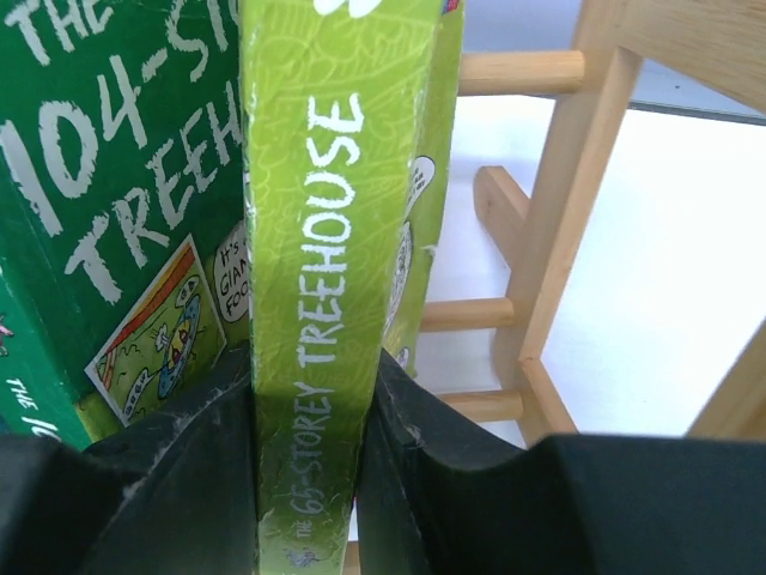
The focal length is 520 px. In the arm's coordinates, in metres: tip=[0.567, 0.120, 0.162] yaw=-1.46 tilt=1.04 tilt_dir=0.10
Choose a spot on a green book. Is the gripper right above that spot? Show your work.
Green book: at (30, 138)
Going straight down, the gripper lands at: (308, 348)
Offset right in the image: about -0.040 m
Offset up in the image: about 0.026 m
Image right, in the arm's axes = (cos(yaw), sin(yaw)) = (cos(-1.46), sin(-1.46)) = (0.111, -0.994)
Image up, in the arm's axes = (-sin(yaw), cos(yaw)) = (0.994, 0.111)
Move = offset right * image right + offset up * image up = -0.040 * (0.111, -0.994) + 0.026 * (0.994, 0.111) = (0.021, 0.043) m
New position = tip + move = (0.567, 0.120) + (0.021, 0.043) = (0.588, 0.163) m
Distance to move = sqrt(0.021^2 + 0.043^2) = 0.048 m
Lined up (within 0.02 m)? 0.048 >= 0.02, so no
